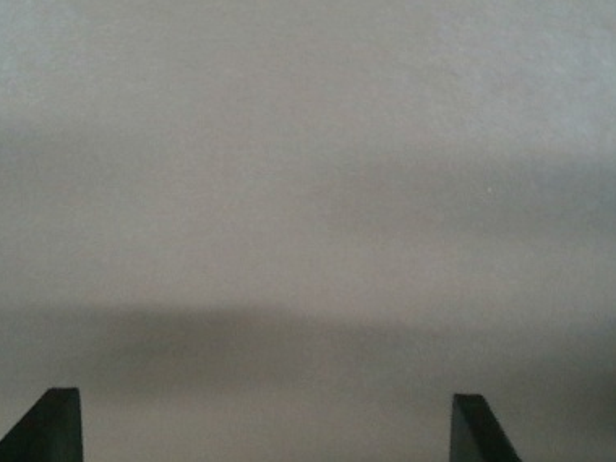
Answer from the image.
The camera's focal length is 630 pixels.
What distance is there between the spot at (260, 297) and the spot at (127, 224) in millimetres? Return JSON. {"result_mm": 59}
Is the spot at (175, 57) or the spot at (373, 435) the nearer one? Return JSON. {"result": "spot at (175, 57)"}
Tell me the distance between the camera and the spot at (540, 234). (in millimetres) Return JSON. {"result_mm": 257}
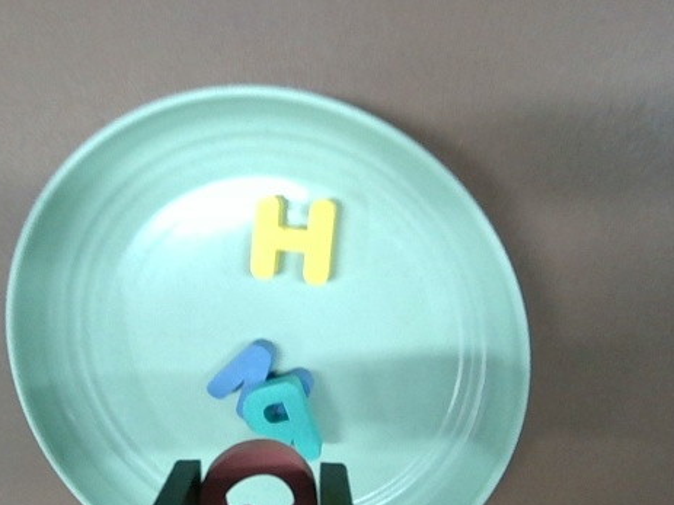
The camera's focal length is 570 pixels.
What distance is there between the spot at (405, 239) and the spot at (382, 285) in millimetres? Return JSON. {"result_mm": 20}
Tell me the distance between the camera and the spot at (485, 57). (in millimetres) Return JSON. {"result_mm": 204}
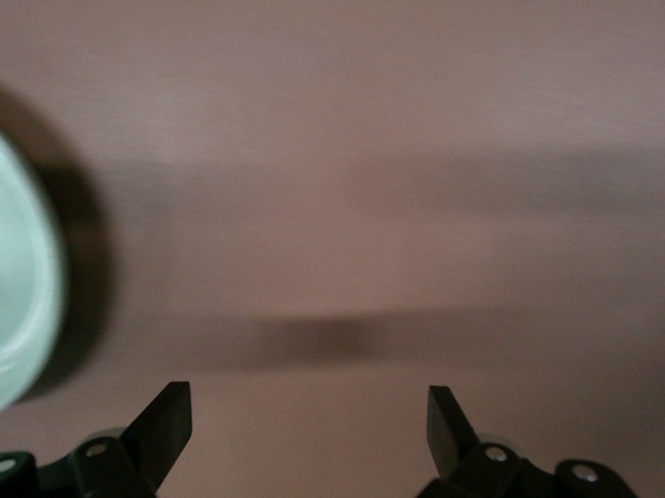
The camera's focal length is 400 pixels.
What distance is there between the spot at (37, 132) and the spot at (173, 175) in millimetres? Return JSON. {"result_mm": 72}
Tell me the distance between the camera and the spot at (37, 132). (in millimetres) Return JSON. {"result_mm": 204}
